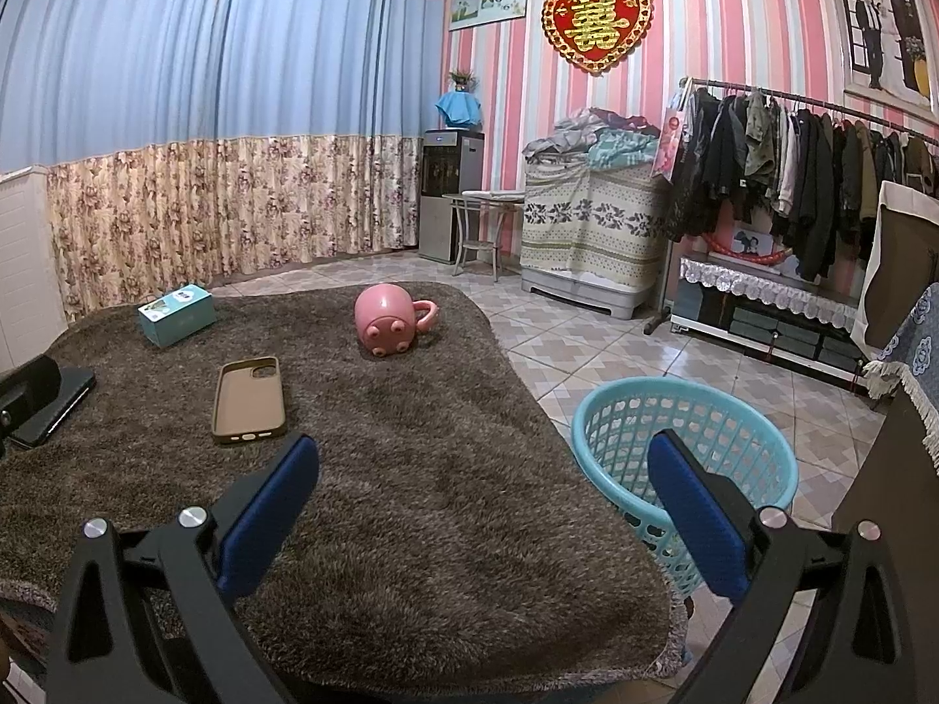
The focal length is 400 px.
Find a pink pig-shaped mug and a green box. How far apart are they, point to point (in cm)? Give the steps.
Pink pig-shaped mug: pixel (386, 312), depth: about 46.8 cm
Green box: pixel (183, 312), depth: about 45.3 cm
Gap across the image: about 30.6 cm
Depth gap = 46.8 - 45.3 = 1.5 cm
Total distance = sqrt(gap across the image^2 + depth gap^2) = sqrt(30.6^2 + 1.5^2) = 30.6 cm
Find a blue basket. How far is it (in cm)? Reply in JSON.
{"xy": [728, 435], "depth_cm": 41.4}
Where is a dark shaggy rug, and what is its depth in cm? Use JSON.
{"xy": [452, 556], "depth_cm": 22.8}
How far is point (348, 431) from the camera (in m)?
0.337
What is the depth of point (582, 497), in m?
0.278
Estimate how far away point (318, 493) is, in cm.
26.3
